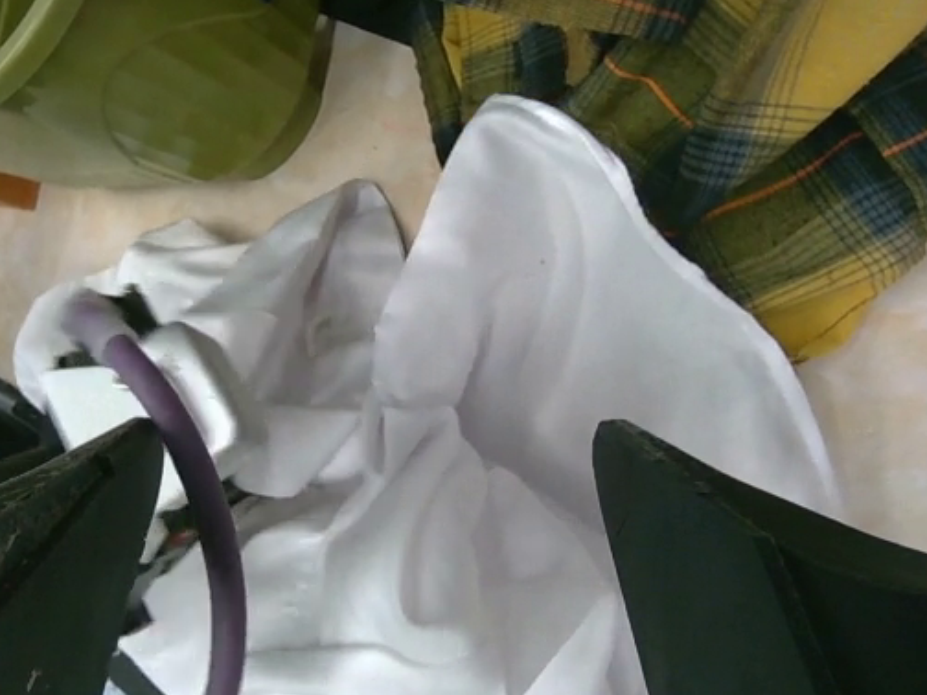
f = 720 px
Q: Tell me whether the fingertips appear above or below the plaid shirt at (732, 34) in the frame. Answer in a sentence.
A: In the frame, the fingertips are below the plaid shirt at (732, 34).
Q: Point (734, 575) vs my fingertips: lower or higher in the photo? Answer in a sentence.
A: Point (734, 575) is lower in the photo.
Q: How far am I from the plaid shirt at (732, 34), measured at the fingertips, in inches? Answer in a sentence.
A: The distance separating the plaid shirt at (732, 34) from the fingertips is 7.2 inches.
